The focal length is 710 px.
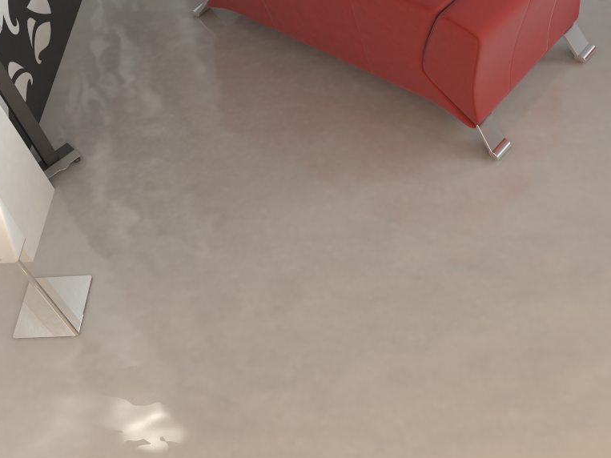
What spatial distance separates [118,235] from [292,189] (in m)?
0.78

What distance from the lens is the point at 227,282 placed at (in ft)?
9.29

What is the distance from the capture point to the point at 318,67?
3.50 m

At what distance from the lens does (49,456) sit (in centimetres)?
250

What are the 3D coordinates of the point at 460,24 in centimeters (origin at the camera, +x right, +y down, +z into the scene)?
(54, -71, 247)

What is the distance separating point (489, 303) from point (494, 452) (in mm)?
540

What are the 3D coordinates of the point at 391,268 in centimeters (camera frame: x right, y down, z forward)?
(33, 15, 277)

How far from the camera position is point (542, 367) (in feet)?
8.07

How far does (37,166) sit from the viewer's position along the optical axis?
10.2ft

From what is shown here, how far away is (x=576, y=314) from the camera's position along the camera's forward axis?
8.40 ft

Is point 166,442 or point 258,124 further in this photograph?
point 258,124

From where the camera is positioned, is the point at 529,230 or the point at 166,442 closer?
the point at 166,442

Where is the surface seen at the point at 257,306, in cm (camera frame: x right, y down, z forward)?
(-19, 30, 275)

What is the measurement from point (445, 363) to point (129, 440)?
114cm

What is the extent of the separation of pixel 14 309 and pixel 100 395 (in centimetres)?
59

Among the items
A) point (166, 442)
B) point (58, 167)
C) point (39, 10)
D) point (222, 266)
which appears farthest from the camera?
point (39, 10)

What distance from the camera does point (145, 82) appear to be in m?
3.62

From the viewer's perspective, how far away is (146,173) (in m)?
3.24

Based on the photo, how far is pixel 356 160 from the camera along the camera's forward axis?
10.2 feet

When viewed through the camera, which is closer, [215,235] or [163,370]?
[163,370]

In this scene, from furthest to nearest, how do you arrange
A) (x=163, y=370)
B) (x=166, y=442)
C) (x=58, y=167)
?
(x=58, y=167) → (x=163, y=370) → (x=166, y=442)

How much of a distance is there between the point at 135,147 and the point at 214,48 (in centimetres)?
75

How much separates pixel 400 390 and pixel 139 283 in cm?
113
